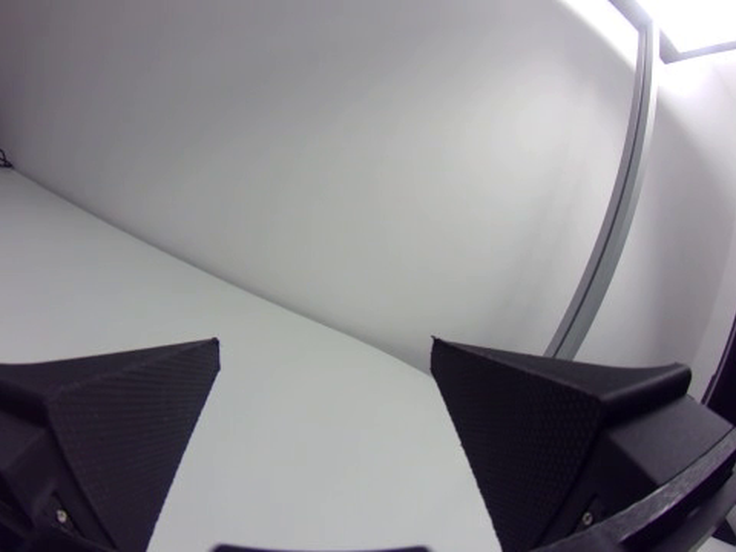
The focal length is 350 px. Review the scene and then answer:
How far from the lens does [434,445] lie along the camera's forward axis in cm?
48.6

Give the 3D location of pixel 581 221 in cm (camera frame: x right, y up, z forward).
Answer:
(61.4, 14.4, 85.3)

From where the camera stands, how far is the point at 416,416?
0.558 m

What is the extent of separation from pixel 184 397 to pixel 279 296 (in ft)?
2.375

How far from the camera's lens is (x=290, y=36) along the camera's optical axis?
0.652 m

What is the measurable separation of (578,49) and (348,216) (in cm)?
87.4

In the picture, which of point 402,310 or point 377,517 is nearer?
point 377,517

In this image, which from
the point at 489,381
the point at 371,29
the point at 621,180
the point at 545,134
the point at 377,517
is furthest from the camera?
the point at 545,134

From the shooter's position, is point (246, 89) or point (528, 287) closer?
point (246, 89)

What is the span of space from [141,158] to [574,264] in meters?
1.172

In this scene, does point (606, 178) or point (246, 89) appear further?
point (606, 178)

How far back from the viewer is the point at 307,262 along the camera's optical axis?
78.1cm

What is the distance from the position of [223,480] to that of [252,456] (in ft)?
0.171

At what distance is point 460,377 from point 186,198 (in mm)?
782

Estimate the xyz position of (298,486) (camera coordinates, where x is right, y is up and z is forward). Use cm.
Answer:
(-6.2, -20.7, 29.2)

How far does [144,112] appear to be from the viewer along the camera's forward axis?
2.111ft

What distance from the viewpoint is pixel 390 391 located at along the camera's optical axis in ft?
2.009

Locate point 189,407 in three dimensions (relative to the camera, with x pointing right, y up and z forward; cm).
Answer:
(-5.0, -3.9, 8.6)

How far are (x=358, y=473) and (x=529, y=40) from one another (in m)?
1.041

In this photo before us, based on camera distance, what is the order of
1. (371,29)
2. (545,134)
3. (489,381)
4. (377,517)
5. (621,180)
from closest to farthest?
1. (489,381)
2. (377,517)
3. (621,180)
4. (371,29)
5. (545,134)

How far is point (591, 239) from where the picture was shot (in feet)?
2.850

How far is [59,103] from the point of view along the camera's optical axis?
1.913 feet

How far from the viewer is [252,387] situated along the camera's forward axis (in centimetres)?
42.3
